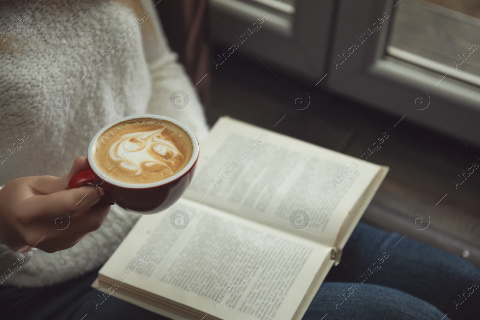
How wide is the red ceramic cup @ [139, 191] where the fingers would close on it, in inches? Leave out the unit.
3

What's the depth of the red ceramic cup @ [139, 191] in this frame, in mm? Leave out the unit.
572

